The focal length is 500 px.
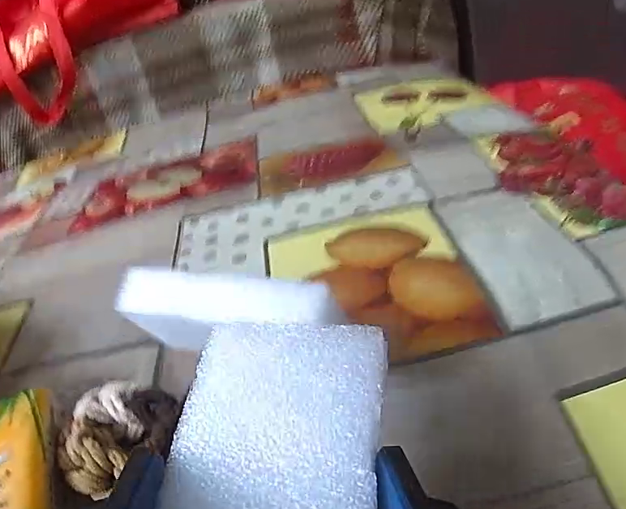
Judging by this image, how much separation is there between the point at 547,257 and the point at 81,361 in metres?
0.24

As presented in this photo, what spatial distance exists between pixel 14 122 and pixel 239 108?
0.41 meters

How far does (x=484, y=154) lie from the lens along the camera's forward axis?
335 mm

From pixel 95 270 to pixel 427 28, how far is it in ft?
1.83

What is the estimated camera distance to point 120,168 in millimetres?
482

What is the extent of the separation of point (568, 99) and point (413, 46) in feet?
0.74

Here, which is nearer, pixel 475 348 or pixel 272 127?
pixel 475 348

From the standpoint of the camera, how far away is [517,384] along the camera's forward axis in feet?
0.56

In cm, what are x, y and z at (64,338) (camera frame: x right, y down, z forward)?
(-13.7, 4.4, 24.9)

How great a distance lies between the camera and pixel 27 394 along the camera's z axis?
17.0 cm

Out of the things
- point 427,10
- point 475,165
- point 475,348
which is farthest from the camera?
point 427,10

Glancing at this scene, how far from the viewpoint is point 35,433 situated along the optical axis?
6.04 inches

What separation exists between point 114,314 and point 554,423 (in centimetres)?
22.3

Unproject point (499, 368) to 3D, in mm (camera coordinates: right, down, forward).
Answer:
(72, 41, 178)

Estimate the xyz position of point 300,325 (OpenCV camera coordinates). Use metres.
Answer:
(-0.003, 0.019, 0.134)

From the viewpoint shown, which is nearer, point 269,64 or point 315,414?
point 315,414

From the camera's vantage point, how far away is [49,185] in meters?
0.50

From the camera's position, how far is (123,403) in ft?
0.56

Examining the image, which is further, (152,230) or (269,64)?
(269,64)

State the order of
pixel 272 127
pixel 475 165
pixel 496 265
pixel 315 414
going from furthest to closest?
pixel 272 127 → pixel 475 165 → pixel 496 265 → pixel 315 414

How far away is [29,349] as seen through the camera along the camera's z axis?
24.8 centimetres

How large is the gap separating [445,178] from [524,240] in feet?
0.29

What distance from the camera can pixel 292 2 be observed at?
62.1cm
